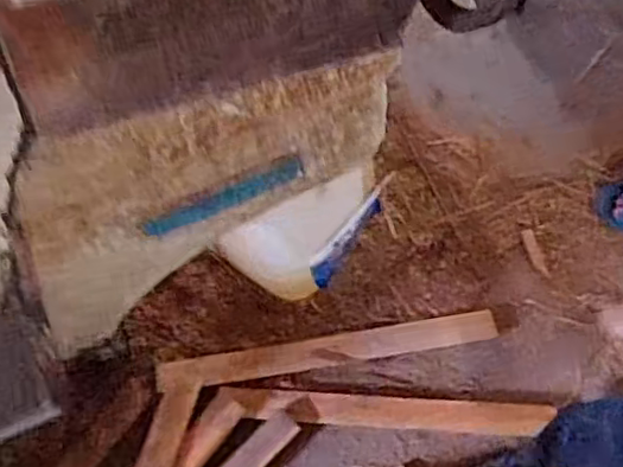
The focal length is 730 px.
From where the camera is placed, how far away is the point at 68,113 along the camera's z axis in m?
0.443

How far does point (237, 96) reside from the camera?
0.509m

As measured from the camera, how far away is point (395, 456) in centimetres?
105.8

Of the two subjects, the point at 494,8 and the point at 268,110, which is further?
the point at 494,8

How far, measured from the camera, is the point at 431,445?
1.060m

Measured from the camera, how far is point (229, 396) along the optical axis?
3.532ft

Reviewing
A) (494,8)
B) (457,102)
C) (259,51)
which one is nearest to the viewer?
(259,51)

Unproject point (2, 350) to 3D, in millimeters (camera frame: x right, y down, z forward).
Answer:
(-124, 47, 297)

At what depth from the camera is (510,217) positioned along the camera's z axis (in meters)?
1.154

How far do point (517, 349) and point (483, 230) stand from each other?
0.630 feet

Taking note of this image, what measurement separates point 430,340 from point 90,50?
0.806 m

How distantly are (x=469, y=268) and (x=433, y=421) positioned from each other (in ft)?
0.792

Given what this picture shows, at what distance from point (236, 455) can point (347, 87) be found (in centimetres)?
66.6

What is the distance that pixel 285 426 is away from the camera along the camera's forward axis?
41.70 inches

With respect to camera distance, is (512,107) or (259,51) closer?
(259,51)

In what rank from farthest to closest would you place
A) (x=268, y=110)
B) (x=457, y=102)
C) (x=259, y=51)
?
(x=457, y=102), (x=268, y=110), (x=259, y=51)

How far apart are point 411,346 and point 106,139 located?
714 millimetres

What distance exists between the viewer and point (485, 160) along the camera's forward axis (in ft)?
3.947

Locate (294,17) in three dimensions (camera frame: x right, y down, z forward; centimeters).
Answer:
(-1.0, -13.4, 44.9)

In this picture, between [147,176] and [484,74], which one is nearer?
[147,176]

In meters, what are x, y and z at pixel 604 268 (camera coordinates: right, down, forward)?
(0.450, 0.054, 1.113)

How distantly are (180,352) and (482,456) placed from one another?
0.467 meters

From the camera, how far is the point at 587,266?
1.119 metres
